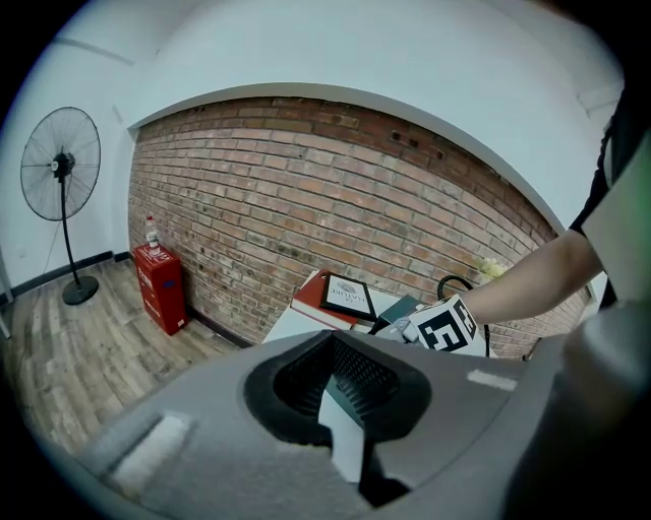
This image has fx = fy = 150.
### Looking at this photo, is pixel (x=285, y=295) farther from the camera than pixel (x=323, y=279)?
Yes.

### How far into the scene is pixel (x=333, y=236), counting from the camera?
Approximately 62.7 cm.

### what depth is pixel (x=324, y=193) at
Approximately 58.9 cm.

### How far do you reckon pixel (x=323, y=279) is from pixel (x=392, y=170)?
Approximately 49.1 cm.

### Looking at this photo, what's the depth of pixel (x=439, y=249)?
Approximately 56.6 cm.

